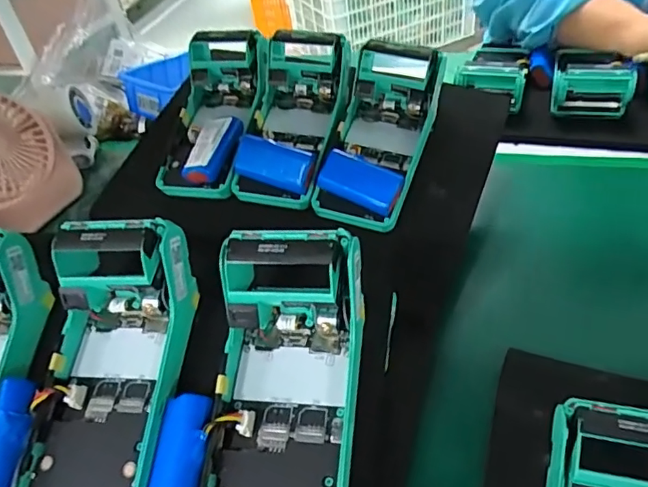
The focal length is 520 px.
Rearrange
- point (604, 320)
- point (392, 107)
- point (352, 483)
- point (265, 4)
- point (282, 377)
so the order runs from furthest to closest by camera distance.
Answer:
1. point (265, 4)
2. point (604, 320)
3. point (392, 107)
4. point (282, 377)
5. point (352, 483)

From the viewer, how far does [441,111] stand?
1.588ft

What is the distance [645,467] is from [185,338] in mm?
272

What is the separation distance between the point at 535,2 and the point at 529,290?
534mm

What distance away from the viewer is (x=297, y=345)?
309mm

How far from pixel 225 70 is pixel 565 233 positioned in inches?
28.53

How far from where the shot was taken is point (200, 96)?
0.521m

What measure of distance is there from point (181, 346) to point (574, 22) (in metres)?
0.589

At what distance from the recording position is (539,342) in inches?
37.37

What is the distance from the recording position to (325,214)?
443 millimetres

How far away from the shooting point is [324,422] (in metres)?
0.282

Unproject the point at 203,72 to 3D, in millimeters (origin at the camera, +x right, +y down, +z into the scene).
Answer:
(-118, -167, 509)

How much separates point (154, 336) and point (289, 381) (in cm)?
9.5

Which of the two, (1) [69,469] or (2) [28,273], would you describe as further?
(2) [28,273]

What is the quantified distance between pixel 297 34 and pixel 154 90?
0.978 ft

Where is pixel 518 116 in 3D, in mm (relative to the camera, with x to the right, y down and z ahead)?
(234, -153, 625)

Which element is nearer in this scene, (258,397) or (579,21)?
(258,397)

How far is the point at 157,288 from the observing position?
312mm

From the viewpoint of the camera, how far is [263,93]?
1.629 feet

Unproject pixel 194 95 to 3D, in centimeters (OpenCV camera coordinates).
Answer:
(-12.9, -14.7, 51.6)

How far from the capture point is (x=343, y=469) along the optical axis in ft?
0.861

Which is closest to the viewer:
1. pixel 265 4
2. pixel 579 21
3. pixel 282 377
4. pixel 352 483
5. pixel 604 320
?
pixel 352 483
